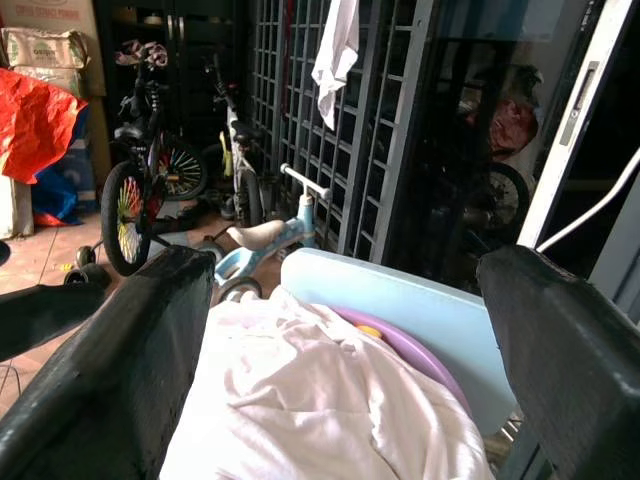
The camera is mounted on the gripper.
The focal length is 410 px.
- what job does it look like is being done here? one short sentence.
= it looks like someone is handling laundry, maybe hanging it up to dry.
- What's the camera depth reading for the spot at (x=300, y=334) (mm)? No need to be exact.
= 427
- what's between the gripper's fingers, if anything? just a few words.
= nothing gripped, fingers are open
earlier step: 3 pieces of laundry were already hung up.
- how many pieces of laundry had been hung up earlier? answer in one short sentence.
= 3 pieces of laundry had been hung up earlier.
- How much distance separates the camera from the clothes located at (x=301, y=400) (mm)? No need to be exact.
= 339
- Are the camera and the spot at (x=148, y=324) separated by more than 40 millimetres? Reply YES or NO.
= YES
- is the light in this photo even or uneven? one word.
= uneven
